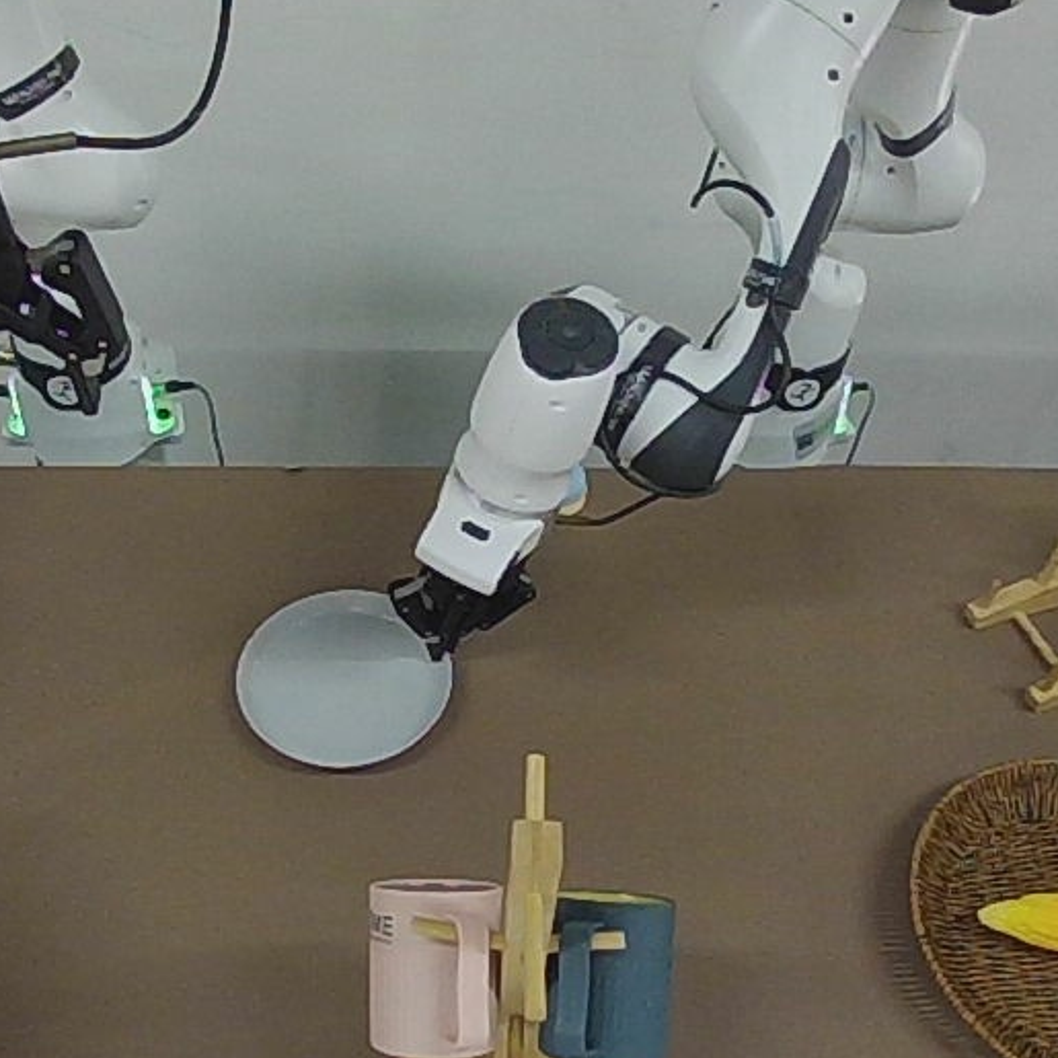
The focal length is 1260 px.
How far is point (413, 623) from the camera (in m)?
1.04
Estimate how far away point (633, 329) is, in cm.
89.5
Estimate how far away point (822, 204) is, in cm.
84.0
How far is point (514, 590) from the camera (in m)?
1.06
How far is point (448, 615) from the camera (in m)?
1.03
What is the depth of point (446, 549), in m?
0.90
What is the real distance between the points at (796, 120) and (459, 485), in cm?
32.6
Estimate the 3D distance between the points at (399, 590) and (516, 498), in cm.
16.1
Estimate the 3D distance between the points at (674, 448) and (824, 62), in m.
0.26
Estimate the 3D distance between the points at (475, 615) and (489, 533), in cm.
14.8
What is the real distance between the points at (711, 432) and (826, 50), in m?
0.25
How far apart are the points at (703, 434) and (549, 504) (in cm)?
11.8
